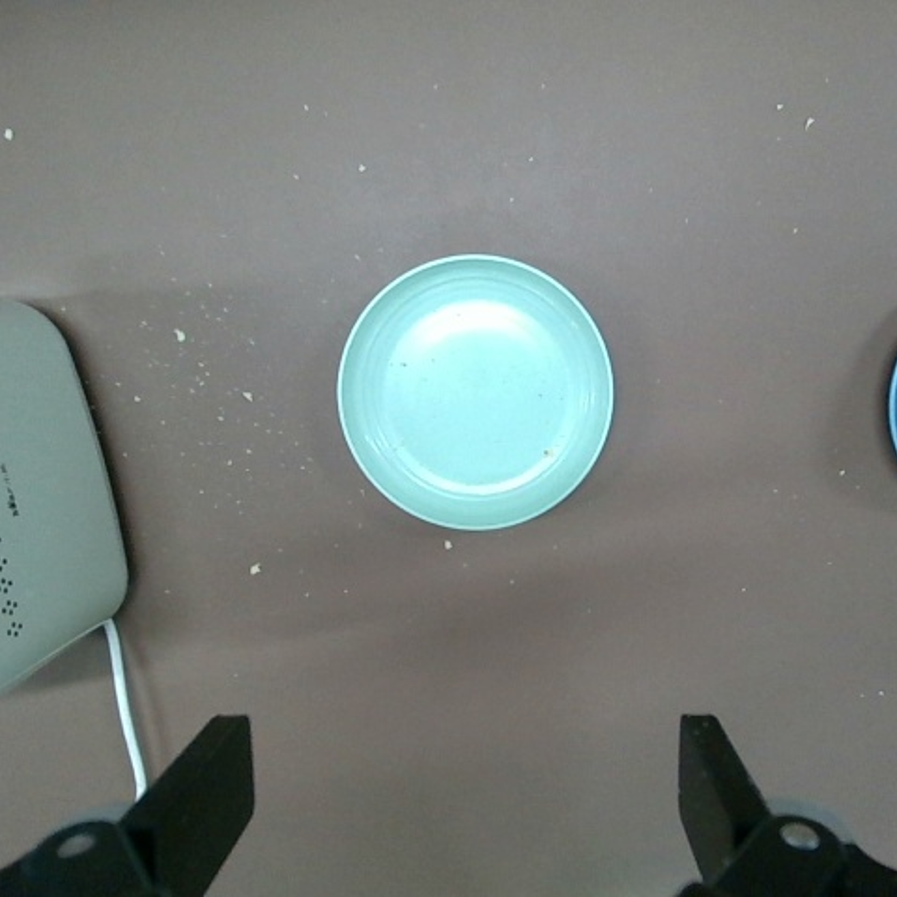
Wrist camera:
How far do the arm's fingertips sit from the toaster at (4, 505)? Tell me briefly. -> Distance is 38.0 cm.
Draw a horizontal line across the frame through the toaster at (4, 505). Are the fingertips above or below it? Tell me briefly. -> In the frame, the fingertips are below the toaster at (4, 505).
